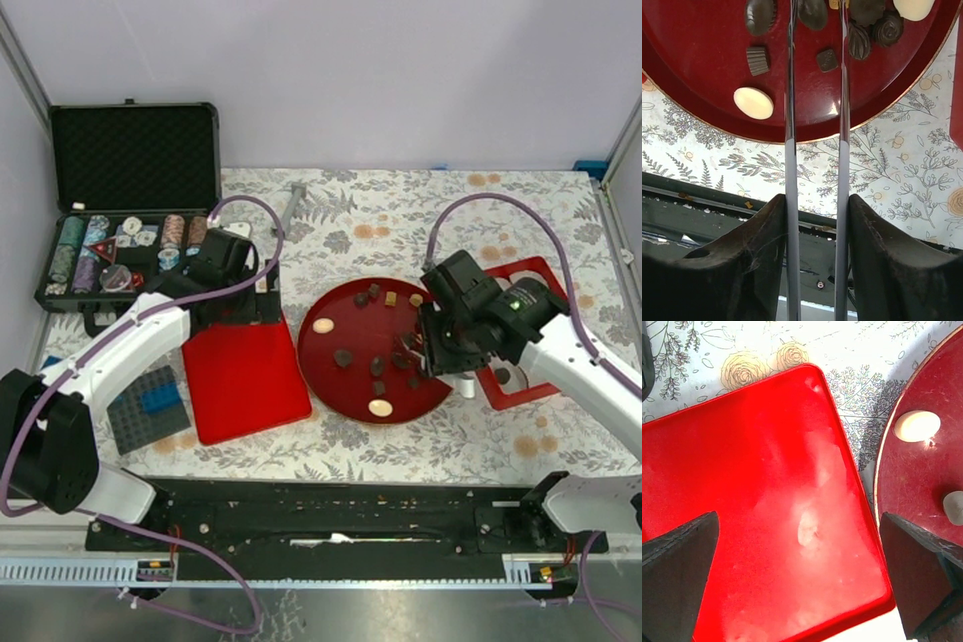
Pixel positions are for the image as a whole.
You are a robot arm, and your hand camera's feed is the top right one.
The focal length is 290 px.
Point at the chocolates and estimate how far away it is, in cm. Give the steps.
Location: (860, 40)
Edges: (859, 26), (859, 59)
Span in the image = 59 − 26 = 33 px
True span ≈ 2.7 cm
Depth = focal length × true span ÷ span in the image = 290 × 2.7 ÷ 33 = 23.7 cm
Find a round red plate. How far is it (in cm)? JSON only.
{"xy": [687, 53], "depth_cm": 27.8}
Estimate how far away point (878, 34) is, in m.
0.241
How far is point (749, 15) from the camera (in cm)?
24.0
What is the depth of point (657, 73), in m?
0.274
